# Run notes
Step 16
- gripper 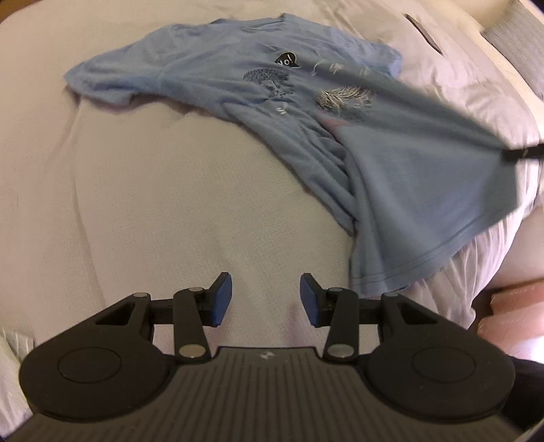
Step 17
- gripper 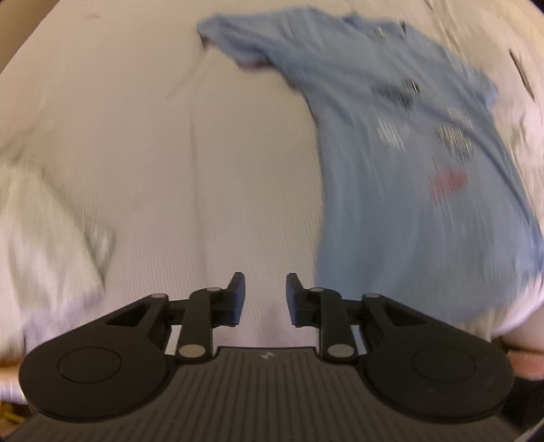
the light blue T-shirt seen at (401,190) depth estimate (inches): 9.3
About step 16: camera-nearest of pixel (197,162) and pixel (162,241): pixel (162,241)
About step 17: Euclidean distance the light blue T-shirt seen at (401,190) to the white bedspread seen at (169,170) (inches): 9.2
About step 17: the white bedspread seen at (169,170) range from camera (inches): 8.8
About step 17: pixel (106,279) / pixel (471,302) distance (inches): 15.6
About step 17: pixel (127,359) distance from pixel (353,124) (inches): 10.8
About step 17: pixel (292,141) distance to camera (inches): 9.4
